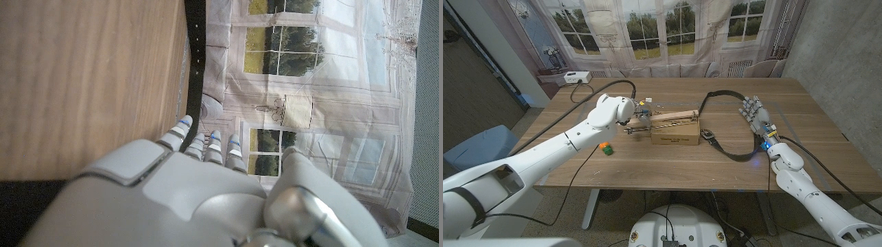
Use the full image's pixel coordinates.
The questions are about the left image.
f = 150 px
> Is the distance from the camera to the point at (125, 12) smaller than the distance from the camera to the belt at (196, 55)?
Yes
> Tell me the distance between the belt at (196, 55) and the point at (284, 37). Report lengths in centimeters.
Approx. 38.3 centimeters
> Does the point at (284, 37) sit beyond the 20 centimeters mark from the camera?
Yes
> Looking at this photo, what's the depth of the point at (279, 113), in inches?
Approx. 22.9 inches
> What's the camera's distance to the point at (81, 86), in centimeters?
Approx. 8.2 centimeters
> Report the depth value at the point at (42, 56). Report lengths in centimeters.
Approx. 6.2 centimeters
